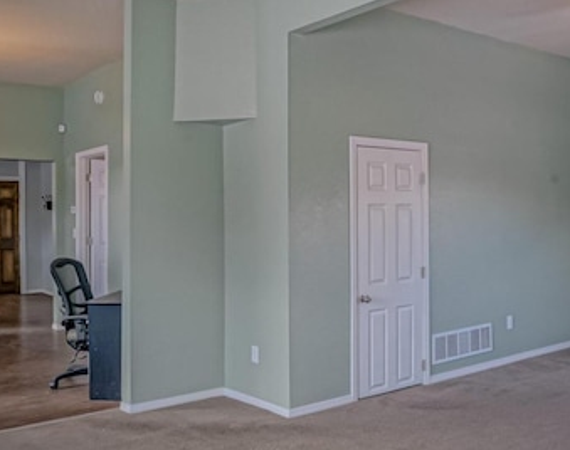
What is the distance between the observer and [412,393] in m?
5.08

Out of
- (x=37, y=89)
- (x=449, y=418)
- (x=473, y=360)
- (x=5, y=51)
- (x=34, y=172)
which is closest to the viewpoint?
(x=449, y=418)

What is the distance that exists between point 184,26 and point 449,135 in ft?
7.49

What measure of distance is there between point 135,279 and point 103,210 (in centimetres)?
298

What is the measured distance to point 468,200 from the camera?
18.7ft

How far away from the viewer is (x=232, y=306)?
524 centimetres

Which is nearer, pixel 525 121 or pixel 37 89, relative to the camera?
pixel 525 121

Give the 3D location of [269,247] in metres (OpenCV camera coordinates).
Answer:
(-0.09, 0.16, 4.83)

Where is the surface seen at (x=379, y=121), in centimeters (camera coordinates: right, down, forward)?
(73, -79, 510)

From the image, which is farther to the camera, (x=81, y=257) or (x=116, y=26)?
(x=81, y=257)

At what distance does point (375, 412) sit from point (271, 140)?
2.04m

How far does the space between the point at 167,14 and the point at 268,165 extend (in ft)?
4.52

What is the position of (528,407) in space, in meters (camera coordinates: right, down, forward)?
(1.72, 1.29, 4.60)

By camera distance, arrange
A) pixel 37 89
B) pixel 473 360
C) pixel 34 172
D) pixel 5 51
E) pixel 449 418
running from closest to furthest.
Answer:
pixel 449 418, pixel 473 360, pixel 5 51, pixel 37 89, pixel 34 172

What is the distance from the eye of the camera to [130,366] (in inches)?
194

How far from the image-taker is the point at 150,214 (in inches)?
197

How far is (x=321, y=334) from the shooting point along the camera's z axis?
479cm

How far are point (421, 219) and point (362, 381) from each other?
137 centimetres

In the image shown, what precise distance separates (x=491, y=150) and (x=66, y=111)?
5468 millimetres

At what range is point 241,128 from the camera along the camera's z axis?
202 inches

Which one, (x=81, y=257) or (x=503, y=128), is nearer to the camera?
(x=503, y=128)

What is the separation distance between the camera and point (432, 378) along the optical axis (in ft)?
17.6

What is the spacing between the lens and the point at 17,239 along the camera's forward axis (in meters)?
12.4
